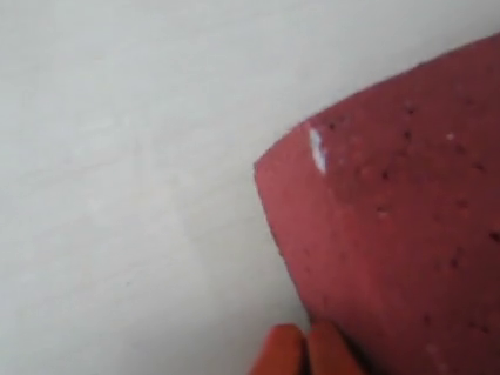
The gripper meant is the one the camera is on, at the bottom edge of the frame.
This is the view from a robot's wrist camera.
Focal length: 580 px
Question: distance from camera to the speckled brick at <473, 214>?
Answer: About 3.9 inches.

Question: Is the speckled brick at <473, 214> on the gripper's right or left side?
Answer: Right.

